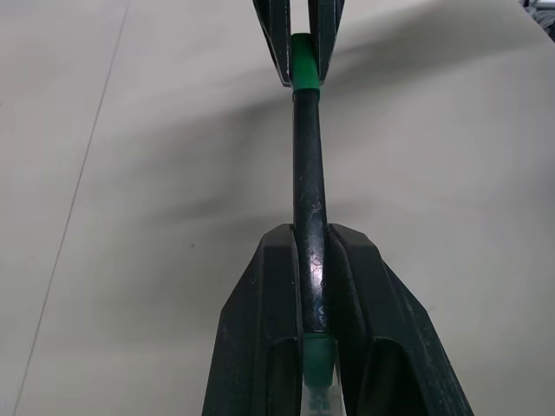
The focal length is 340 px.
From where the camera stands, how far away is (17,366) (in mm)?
218

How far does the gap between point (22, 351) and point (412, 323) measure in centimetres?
26.0

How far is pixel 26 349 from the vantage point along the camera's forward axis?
0.221 meters

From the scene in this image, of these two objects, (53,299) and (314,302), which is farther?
(53,299)

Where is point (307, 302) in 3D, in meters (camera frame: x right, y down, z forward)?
(0.007, 0.022, 0.080)

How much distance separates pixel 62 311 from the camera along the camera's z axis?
229mm

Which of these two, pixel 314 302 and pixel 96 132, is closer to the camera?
pixel 314 302

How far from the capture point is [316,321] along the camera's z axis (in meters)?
0.077

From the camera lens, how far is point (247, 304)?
0.215ft

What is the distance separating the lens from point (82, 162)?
0.300 m

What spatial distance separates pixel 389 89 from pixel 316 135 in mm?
164

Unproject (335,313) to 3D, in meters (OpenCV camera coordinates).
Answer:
(0.013, 0.023, 0.076)

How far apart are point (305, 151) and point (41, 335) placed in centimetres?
22.7

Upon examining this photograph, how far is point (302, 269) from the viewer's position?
0.084 metres

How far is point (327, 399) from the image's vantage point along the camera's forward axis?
0.253 feet

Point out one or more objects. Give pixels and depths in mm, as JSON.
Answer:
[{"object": "green cap", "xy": [303, 69], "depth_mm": 120}]

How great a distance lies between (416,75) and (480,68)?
4.4 centimetres
